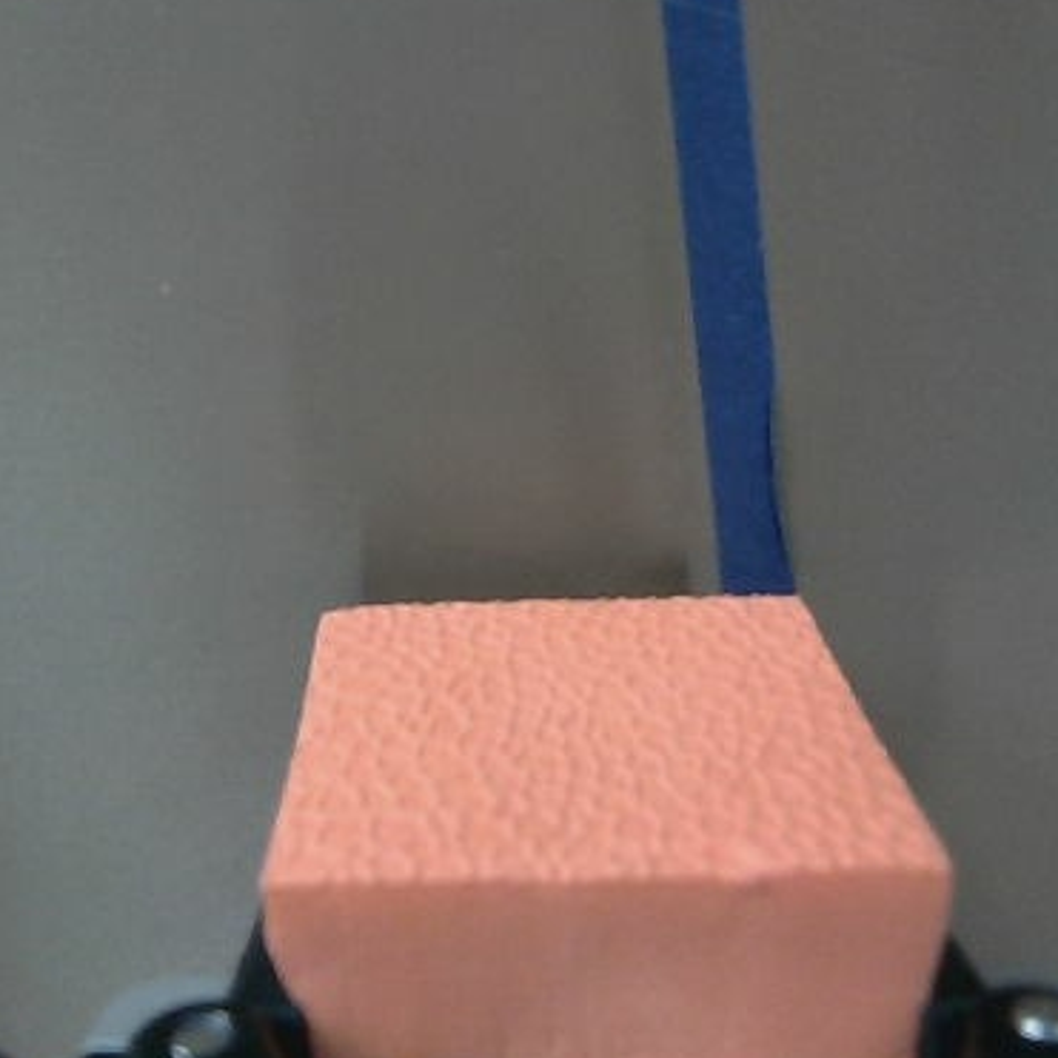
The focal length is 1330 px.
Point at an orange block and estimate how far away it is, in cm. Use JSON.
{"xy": [603, 848], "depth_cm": 11.4}
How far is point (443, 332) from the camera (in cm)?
17.0
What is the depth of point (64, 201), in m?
0.168
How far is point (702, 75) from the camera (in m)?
0.165
